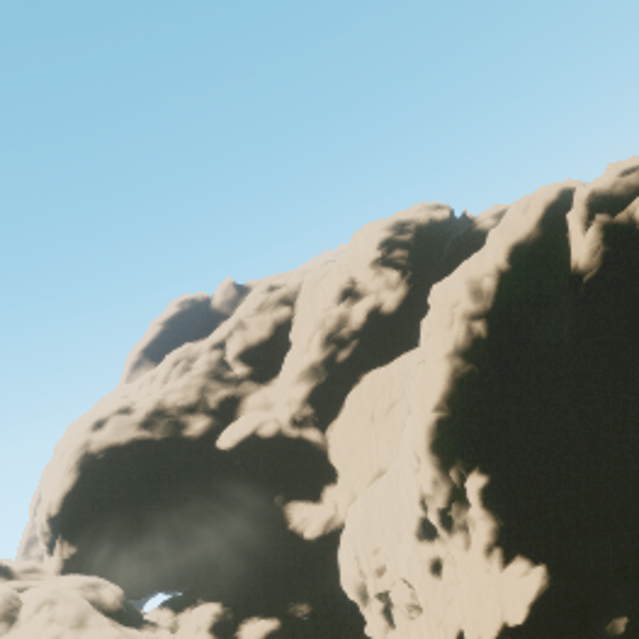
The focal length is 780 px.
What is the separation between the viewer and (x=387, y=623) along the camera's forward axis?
65.6m

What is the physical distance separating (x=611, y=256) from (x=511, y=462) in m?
11.1

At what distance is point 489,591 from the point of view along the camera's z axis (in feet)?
141

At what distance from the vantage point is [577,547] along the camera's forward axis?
1664 inches

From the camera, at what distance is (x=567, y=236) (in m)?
45.1

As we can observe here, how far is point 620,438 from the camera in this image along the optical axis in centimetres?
4433

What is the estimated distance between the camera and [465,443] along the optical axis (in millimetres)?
43849

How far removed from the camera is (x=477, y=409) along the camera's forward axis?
144 ft

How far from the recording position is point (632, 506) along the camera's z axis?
147 ft

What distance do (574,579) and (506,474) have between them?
6331 millimetres

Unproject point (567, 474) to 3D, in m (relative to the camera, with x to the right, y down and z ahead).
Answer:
(12.85, 8.76, 43.63)

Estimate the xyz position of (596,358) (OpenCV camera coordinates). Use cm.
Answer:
(1324, 248, 4182)

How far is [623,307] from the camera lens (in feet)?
135

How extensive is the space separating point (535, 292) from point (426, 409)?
8.21 meters

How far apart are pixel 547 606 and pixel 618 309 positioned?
596 inches

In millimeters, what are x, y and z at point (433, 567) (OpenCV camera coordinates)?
(7157, 16300, 50098)

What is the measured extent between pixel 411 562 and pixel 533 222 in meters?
23.2
